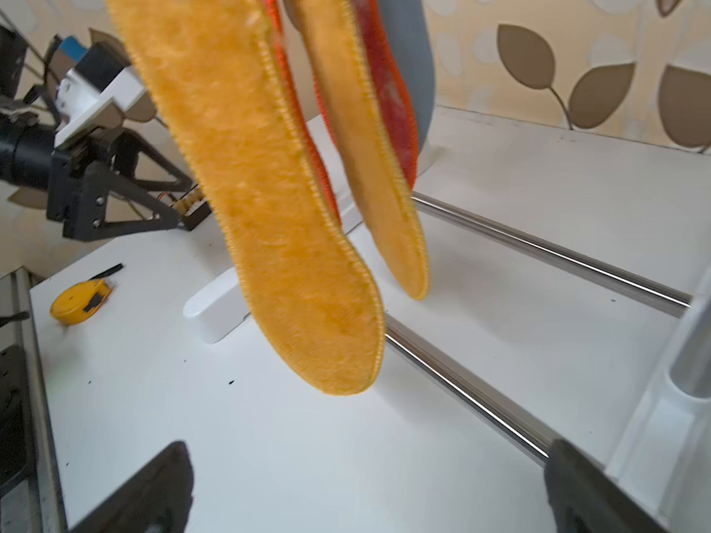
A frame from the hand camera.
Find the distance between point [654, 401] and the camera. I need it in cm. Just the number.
22.4
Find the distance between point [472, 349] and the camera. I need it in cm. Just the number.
31.5
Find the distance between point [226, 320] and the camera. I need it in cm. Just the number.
40.2
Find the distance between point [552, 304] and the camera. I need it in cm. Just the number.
32.3
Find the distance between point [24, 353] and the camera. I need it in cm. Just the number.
46.1
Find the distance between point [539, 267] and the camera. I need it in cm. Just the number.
35.5
